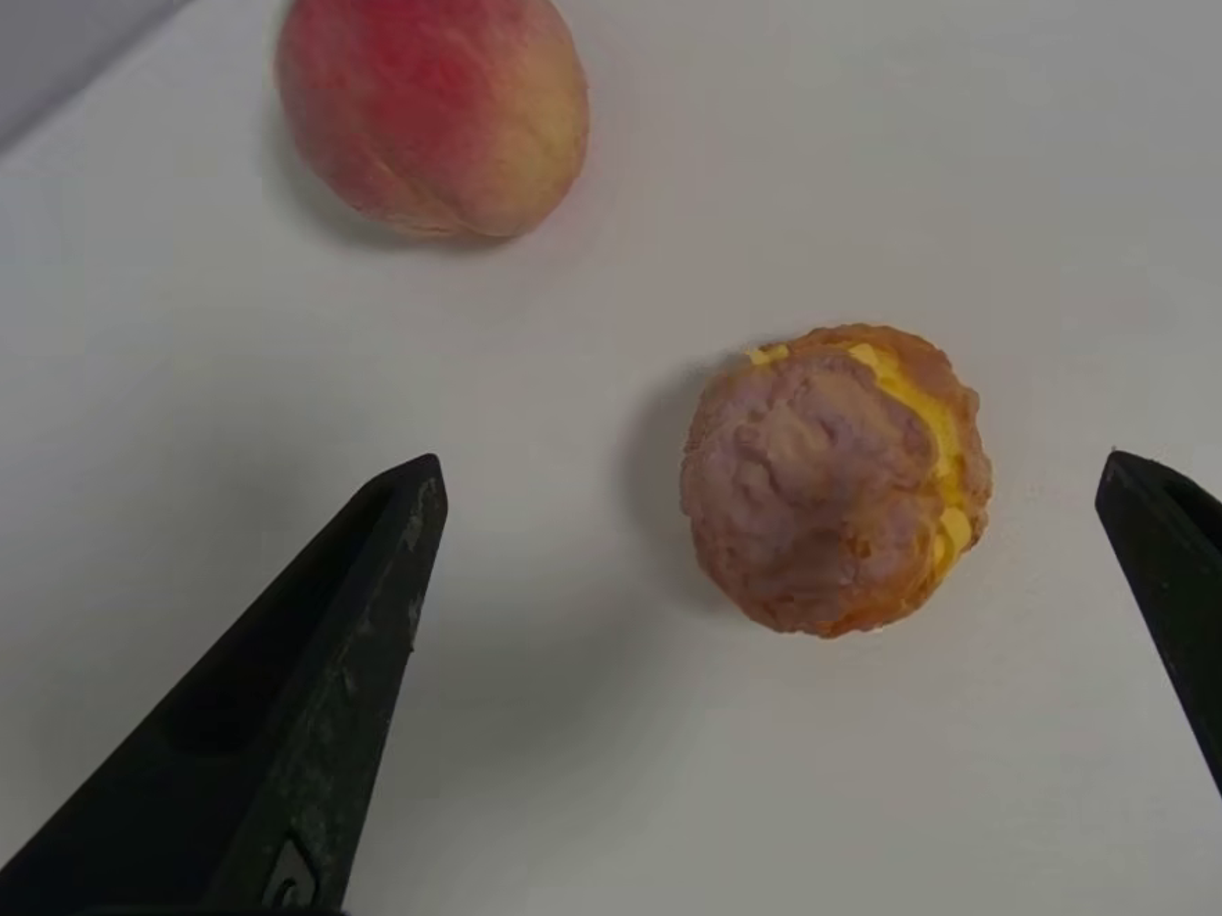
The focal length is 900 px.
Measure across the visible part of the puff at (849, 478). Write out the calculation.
Real size ≈ 7.2 cm
Endpoints: (684, 512), (985, 451)
Size in the image = √((985 - 684)² + (512 - 451)²) = 307 px
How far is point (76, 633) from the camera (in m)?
0.281
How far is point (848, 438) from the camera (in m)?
0.191
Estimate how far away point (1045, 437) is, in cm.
24.3
